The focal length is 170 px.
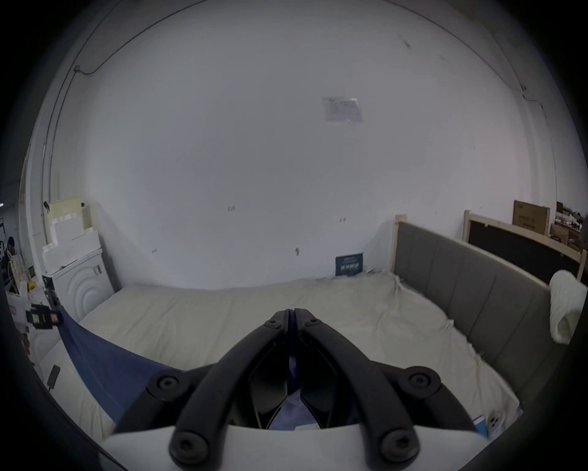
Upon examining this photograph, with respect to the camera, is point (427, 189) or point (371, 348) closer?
point (371, 348)

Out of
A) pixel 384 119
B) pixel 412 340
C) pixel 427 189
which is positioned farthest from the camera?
pixel 427 189

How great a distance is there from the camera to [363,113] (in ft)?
2.632

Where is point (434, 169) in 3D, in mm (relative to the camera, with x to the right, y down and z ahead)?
(965, -458, 889)

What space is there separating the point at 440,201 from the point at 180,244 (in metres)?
1.790

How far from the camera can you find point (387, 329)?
0.518 meters

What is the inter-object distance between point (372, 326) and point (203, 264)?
0.976 m

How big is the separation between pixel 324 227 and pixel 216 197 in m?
0.631

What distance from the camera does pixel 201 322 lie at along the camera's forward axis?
0.663 metres

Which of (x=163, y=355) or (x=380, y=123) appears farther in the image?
(x=380, y=123)

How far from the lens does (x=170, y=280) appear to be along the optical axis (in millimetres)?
1007

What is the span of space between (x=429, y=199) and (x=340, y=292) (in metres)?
0.881

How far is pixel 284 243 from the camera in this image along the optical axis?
97.7cm

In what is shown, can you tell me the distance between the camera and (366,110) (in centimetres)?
79.7

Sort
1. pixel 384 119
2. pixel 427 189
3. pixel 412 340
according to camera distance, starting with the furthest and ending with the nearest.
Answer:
pixel 427 189 > pixel 384 119 > pixel 412 340

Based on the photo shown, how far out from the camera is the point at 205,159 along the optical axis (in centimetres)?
83.8

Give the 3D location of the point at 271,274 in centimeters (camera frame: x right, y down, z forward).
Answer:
(-13.9, 22.8, 101.7)

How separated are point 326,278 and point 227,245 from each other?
0.607 m

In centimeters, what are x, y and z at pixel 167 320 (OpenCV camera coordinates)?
(-63.0, 42.2, 64.9)

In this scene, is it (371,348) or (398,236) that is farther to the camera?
(398,236)

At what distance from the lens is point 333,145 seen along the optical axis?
2.798ft

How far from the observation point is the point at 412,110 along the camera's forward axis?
78.2 centimetres

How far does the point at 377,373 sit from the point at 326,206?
92.9 cm
